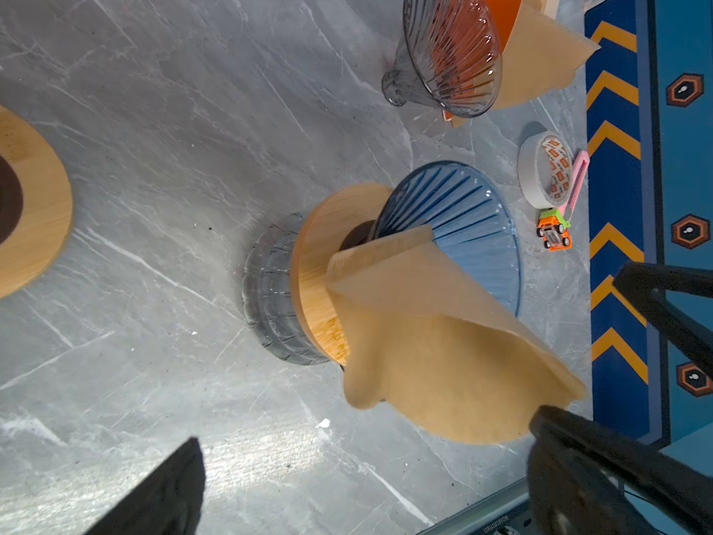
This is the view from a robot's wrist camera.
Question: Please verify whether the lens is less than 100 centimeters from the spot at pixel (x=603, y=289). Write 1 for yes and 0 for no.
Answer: 1

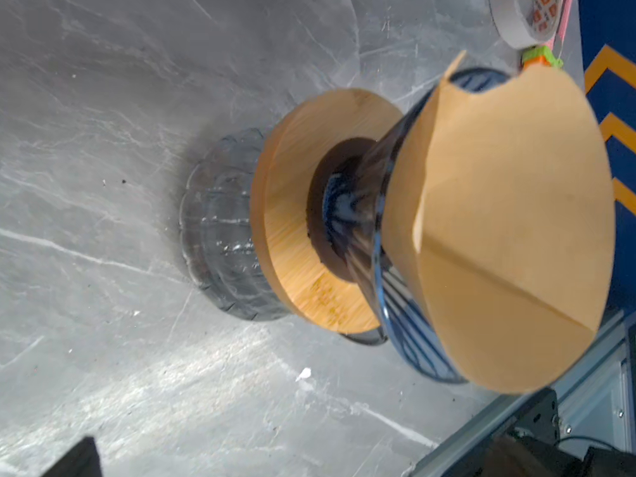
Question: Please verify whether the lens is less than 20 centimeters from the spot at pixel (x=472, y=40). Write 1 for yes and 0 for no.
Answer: 0

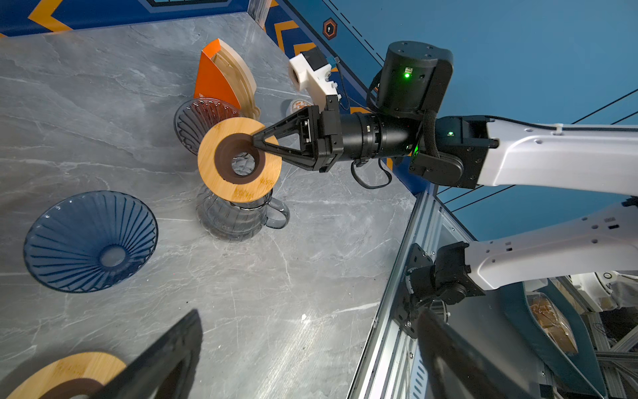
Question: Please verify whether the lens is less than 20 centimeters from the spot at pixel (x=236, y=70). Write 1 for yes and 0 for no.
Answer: 0

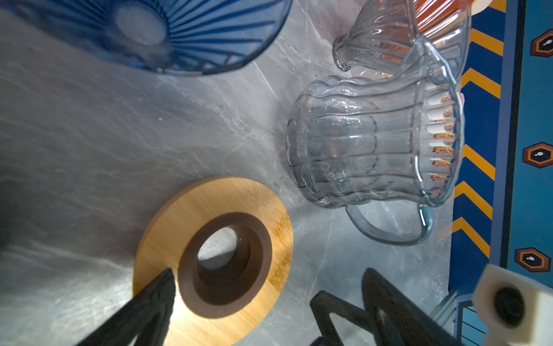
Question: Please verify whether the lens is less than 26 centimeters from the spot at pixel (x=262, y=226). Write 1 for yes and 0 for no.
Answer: 1

